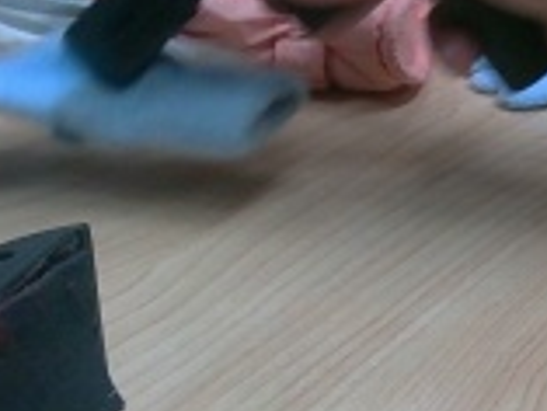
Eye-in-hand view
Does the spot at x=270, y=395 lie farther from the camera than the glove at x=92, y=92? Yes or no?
no
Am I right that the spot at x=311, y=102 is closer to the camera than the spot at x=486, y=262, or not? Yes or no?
no
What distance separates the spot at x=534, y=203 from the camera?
25.2 cm
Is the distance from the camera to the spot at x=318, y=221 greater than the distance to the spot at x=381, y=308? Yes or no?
yes
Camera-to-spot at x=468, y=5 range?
22.2 cm
